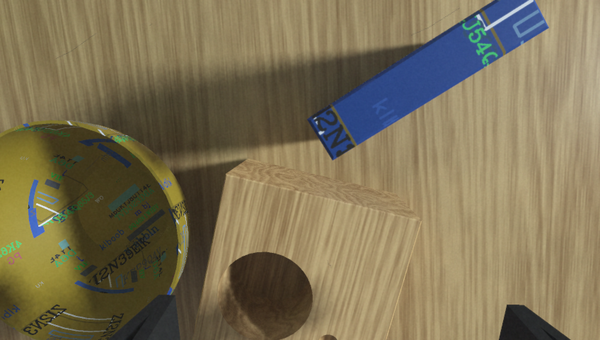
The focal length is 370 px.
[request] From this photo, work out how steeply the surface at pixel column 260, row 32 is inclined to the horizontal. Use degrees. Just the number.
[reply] 0
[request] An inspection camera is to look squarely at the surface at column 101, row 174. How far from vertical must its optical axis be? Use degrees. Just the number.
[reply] 0
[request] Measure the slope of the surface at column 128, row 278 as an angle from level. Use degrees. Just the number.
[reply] 50
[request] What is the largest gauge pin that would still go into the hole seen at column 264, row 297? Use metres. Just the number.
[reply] 0.037
